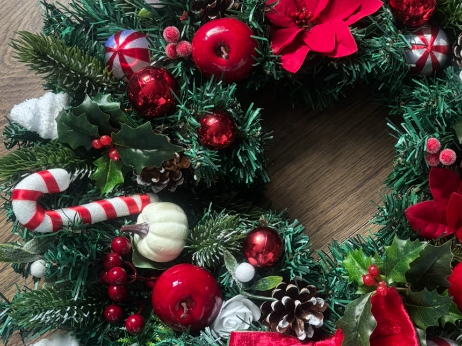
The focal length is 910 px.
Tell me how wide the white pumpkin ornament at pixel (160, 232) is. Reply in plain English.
About 4.4 centimeters, judging by the image.

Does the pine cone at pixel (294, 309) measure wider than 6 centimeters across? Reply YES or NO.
NO

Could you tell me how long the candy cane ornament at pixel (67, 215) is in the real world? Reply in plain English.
Best guess, 10.2 centimeters.

